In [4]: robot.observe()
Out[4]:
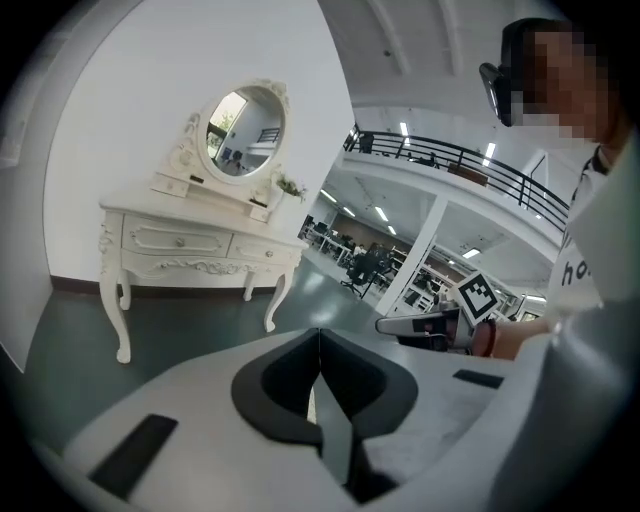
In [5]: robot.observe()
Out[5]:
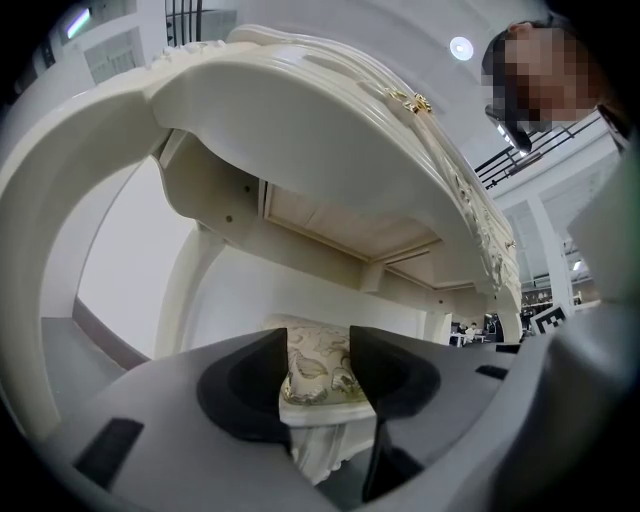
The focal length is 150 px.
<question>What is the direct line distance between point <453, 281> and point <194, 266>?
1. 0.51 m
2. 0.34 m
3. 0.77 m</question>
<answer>1. 0.51 m</answer>
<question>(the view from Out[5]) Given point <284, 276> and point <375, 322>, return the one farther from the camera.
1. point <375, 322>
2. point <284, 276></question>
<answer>1. point <375, 322></answer>
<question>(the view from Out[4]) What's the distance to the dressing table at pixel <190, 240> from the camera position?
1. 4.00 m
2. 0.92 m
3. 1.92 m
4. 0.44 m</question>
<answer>4. 0.44 m</answer>
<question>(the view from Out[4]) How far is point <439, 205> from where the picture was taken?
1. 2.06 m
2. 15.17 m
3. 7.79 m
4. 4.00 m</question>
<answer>1. 2.06 m</answer>
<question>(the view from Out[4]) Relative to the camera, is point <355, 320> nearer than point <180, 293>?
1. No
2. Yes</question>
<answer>1. No</answer>
